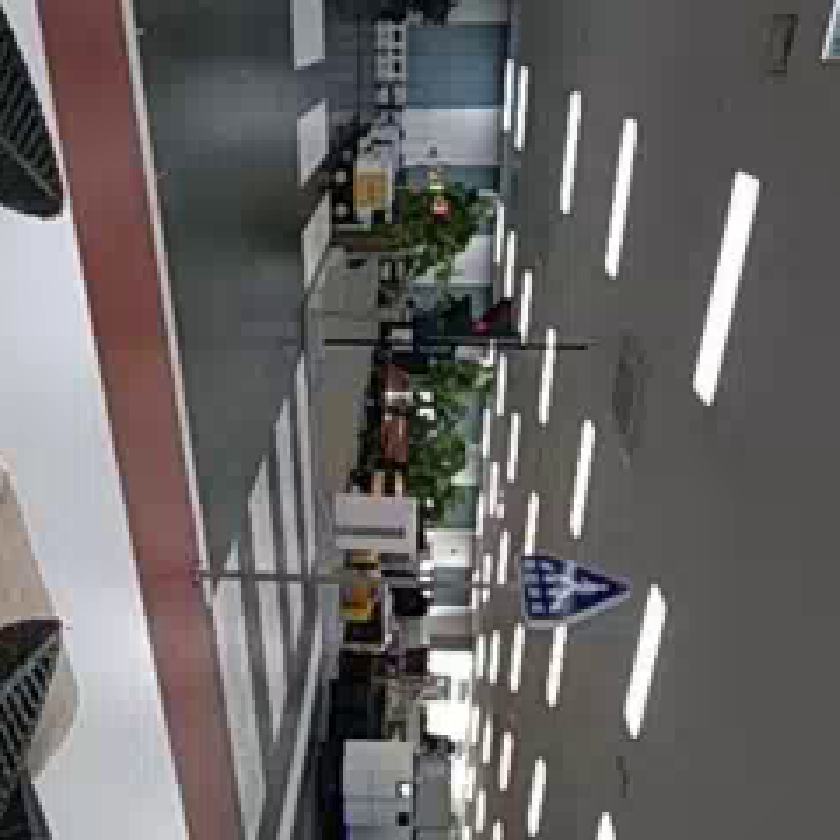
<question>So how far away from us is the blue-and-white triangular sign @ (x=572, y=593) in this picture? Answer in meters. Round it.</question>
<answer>3.4 meters</answer>
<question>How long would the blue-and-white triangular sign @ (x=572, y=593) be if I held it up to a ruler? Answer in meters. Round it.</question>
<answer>0.5 meters</answer>
